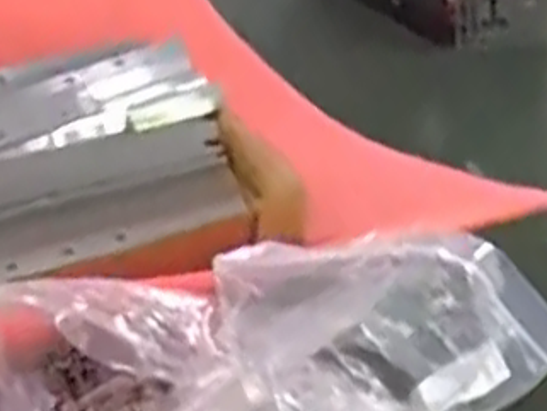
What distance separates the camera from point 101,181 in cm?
60.2

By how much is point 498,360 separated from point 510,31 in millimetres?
564

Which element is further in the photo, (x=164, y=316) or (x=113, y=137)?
(x=113, y=137)

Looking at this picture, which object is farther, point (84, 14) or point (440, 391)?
point (84, 14)

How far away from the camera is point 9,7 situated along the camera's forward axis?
33.12 inches

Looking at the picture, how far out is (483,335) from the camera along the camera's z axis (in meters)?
0.456

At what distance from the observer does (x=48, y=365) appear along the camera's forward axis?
534 mm

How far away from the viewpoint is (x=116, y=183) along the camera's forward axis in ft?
1.978

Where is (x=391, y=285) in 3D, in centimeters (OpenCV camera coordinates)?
(4.9, 3.4, 43.4)

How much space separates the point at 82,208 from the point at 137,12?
1.389 ft

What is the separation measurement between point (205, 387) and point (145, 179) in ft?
0.760

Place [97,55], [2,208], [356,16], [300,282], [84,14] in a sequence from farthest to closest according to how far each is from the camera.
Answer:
[356,16]
[84,14]
[97,55]
[2,208]
[300,282]

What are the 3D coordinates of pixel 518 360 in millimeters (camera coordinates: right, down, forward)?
(111, 70, 474)

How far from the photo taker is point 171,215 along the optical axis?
58.4 cm

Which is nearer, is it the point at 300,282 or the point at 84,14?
the point at 300,282

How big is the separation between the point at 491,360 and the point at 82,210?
25.1 cm

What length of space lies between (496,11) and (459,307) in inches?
22.24

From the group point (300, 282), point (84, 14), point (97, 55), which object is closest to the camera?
point (300, 282)

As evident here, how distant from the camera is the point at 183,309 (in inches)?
17.46

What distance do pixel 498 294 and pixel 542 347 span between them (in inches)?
1.51

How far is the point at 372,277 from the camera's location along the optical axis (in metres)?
0.432

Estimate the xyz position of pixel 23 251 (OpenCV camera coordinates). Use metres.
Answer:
(-0.140, 0.026, 0.562)

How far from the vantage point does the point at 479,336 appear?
0.454 metres
